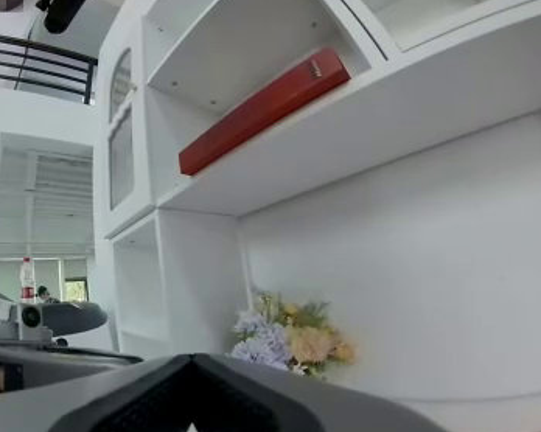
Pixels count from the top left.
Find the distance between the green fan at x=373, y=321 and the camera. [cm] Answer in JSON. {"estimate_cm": null}
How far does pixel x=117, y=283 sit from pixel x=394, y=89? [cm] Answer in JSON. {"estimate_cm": 68.3}
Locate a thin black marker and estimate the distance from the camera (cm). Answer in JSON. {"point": null, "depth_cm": null}
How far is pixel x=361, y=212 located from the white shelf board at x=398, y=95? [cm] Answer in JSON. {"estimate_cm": 24.6}
